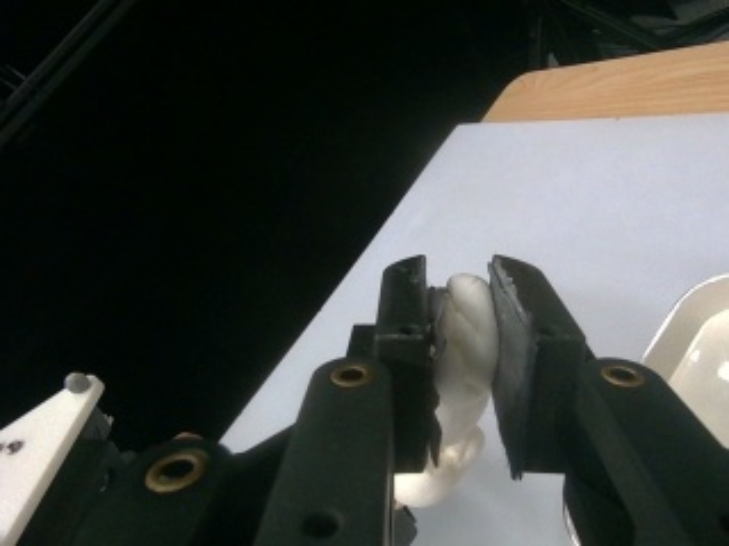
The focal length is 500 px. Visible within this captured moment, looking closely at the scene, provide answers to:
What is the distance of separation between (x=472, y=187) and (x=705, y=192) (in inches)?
7.97

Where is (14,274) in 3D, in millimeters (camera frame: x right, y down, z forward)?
(-517, 2, 782)

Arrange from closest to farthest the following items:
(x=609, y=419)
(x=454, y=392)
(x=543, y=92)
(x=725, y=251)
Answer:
(x=609, y=419) < (x=454, y=392) < (x=725, y=251) < (x=543, y=92)

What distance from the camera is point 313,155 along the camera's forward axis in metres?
0.913

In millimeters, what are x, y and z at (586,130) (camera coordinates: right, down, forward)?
(178, -114, 380)

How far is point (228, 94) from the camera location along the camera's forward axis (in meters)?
0.841

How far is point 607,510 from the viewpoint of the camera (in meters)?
0.067

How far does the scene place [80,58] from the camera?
0.760 m

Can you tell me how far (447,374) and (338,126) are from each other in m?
0.881

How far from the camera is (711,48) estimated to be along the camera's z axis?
1.182 feet

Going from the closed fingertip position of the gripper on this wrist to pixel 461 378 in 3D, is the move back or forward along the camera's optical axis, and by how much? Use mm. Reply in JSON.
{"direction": "back", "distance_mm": 17}

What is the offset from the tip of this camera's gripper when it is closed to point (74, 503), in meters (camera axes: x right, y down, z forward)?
(-0.109, 0.066, 0.051)

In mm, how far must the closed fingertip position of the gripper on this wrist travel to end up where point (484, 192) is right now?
339

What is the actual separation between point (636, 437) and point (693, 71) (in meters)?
0.415

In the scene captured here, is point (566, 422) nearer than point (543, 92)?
Yes

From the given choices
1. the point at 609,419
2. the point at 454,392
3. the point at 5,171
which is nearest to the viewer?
the point at 609,419

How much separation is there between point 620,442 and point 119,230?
0.869 meters

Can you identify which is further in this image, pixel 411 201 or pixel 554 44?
pixel 554 44

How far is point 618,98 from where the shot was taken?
403 mm

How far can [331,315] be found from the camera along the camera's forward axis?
489 mm

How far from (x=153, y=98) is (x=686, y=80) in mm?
740

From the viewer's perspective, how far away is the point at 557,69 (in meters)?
0.501

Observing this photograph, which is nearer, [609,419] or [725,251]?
[609,419]

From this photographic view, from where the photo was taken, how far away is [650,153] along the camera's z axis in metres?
0.320

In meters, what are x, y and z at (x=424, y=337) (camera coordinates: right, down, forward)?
(0.010, 0.010, 0.079)

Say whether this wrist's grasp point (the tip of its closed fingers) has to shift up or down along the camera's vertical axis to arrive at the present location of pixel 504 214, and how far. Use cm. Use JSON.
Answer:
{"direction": "up", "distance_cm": 5.3}

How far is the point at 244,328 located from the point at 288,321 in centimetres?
7.8
